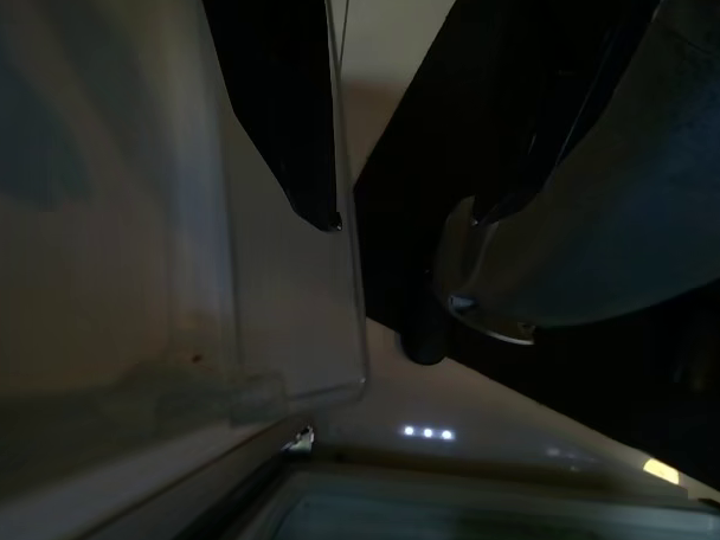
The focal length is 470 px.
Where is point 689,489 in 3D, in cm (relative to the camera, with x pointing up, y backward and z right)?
(-28.3, -58.8, 42.4)

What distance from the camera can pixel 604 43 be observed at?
0.07 m

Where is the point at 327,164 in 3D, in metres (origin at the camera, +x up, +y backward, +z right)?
(0.020, -0.090, -0.006)

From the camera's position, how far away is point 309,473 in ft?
1.83

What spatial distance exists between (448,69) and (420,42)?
0.06m

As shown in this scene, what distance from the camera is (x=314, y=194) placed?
9.3cm

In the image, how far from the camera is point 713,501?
582 millimetres

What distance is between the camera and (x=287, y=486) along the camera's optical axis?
505mm

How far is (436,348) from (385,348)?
0.231 feet

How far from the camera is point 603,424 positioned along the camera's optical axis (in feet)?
1.99

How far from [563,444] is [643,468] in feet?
0.34

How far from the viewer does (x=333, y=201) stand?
0.324 feet

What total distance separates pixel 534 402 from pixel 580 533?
0.547ft

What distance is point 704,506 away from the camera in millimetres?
565

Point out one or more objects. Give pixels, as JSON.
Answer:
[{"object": "clear door bin", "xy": [165, 220]}]
